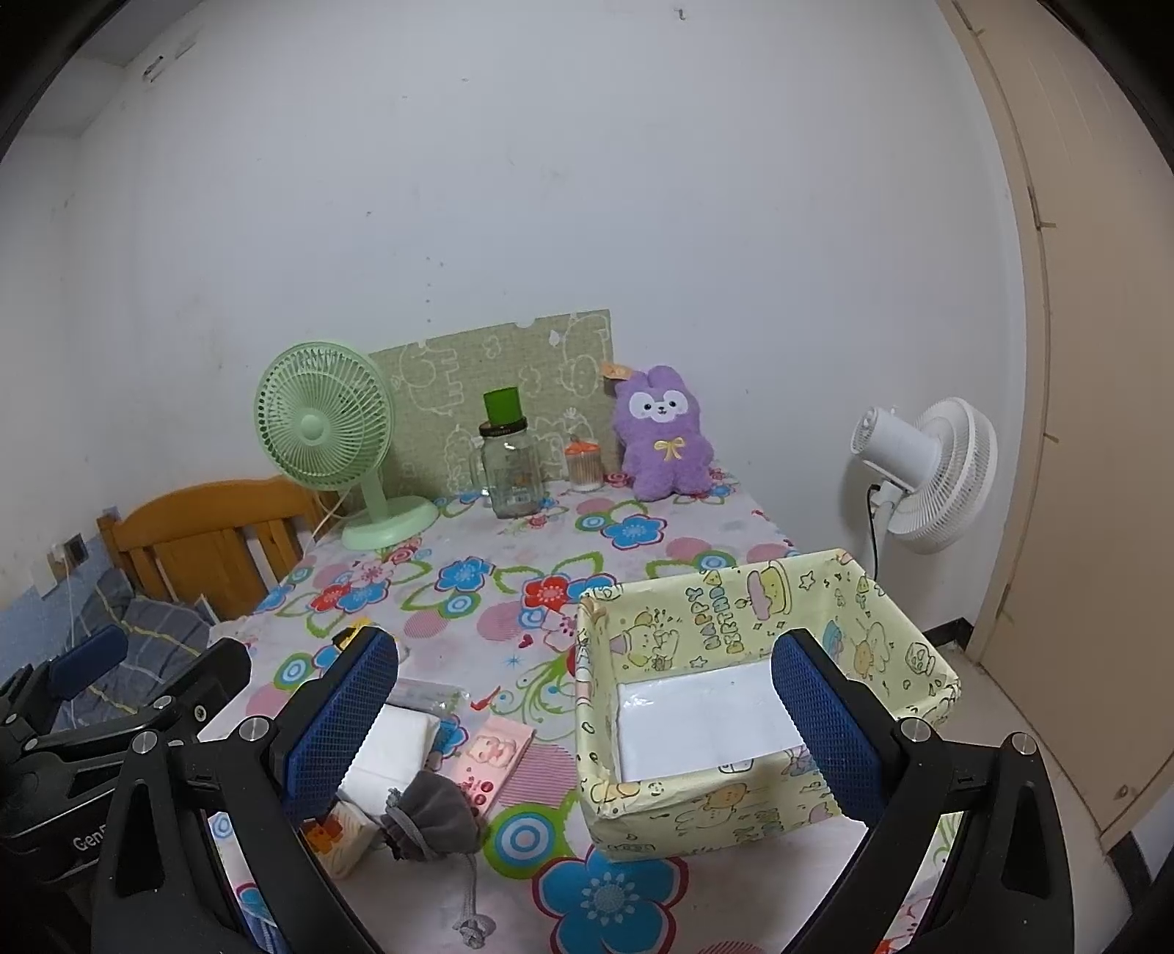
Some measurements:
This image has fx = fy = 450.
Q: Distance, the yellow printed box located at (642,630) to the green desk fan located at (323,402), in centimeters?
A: 48.1 centimeters
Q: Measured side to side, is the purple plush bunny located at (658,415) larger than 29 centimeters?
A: no
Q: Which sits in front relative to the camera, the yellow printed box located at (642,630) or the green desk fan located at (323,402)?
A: the yellow printed box
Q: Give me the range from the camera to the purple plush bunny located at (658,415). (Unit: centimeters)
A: 65.4 centimeters
